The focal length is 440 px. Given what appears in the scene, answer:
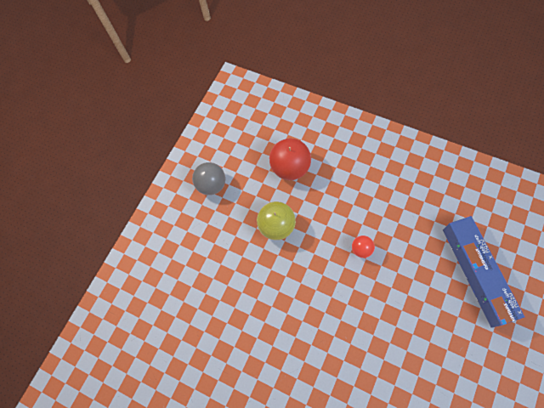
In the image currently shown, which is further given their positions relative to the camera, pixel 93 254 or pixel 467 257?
pixel 93 254

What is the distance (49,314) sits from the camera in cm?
144.6

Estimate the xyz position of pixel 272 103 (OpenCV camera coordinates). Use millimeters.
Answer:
(1, -211, 914)

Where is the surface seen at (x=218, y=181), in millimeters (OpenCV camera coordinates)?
(-99, -41, 803)

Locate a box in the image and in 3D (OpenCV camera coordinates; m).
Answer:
[482, 273], at (0.348, 0.115, 0.722)

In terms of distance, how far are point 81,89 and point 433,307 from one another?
1.59 m

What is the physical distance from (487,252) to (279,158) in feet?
1.28

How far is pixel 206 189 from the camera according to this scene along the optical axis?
80.5 cm

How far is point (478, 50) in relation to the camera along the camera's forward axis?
5.585 feet

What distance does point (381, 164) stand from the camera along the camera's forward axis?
0.85 metres

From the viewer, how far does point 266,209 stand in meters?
0.77

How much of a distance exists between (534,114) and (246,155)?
1.25 meters

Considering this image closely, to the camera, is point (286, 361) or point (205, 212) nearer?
point (286, 361)

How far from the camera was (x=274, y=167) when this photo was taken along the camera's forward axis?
803 millimetres

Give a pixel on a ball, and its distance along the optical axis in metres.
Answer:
(208, 178), 0.796 metres

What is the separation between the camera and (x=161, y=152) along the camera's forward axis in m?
1.64

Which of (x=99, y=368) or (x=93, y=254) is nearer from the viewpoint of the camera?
(x=99, y=368)

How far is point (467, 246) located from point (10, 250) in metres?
1.49

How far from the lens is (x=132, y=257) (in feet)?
2.67
